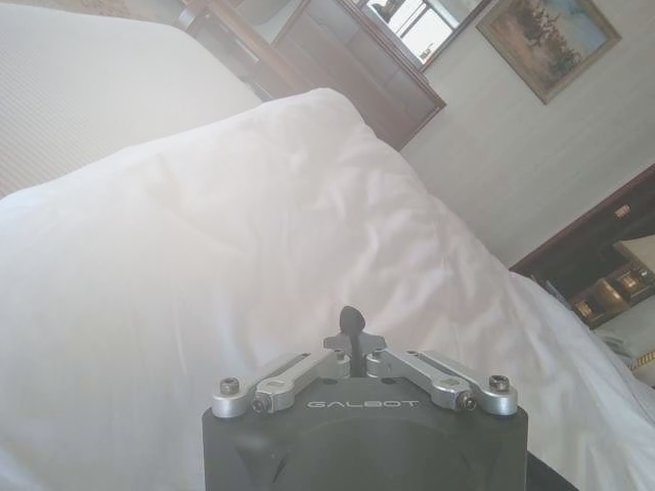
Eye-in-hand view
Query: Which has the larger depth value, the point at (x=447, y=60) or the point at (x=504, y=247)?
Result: The point at (x=504, y=247).
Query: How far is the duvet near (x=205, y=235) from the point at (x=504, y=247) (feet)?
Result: Around 12 feet.
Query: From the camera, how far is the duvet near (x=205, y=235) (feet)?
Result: Around 1 foot.
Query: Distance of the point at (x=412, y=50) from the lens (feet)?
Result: Around 10 feet.
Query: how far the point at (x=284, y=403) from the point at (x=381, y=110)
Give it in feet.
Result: Around 9 feet.
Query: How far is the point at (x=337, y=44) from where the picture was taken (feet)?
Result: Around 9 feet.
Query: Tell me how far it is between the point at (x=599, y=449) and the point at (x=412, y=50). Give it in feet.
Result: Around 9 feet.
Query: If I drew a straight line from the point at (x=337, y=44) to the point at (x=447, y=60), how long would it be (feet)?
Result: Around 3 feet.
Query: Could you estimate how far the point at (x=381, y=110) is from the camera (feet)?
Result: Around 9 feet.
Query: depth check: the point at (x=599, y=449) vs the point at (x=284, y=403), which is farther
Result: The point at (x=599, y=449).
